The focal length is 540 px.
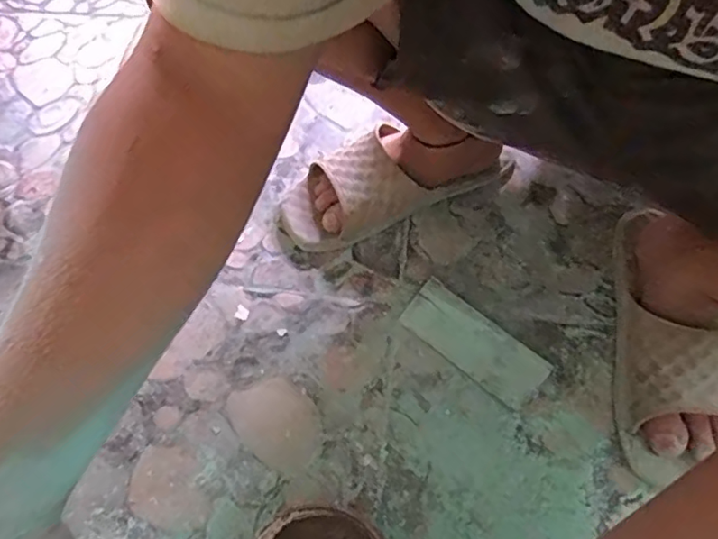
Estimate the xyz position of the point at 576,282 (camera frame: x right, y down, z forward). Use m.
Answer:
(0.220, 0.013, 0.548)

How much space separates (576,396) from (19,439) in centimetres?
43.8

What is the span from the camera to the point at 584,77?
33.5cm

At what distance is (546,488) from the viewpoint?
0.457 meters

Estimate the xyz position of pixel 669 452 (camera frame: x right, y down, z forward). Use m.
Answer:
(0.254, 0.149, 0.443)

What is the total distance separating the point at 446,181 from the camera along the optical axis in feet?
1.877

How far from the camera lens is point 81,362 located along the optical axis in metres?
0.227

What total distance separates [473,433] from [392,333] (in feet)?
0.383

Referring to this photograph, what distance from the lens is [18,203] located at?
0.618 metres

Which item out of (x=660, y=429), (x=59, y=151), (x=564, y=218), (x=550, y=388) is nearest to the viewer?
(x=660, y=429)

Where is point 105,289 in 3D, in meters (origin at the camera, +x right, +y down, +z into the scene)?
(-0.108, 0.009, 0.229)

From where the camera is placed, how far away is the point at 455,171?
1.835ft

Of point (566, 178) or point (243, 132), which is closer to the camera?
point (243, 132)

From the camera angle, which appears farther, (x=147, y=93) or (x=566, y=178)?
(x=566, y=178)

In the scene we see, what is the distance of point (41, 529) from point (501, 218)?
1.613 ft

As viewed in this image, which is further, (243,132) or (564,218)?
(564,218)

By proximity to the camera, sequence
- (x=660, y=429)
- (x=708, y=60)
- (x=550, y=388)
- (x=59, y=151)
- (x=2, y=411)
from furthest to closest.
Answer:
(x=59, y=151) > (x=550, y=388) > (x=660, y=429) > (x=708, y=60) > (x=2, y=411)

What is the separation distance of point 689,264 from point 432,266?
227 mm

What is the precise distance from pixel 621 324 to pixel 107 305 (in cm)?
46.3

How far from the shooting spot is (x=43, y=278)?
0.748 ft

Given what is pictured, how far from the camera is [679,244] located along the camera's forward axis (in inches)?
18.58

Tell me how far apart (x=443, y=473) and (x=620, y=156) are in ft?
0.955

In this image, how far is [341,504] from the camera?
1.504 ft
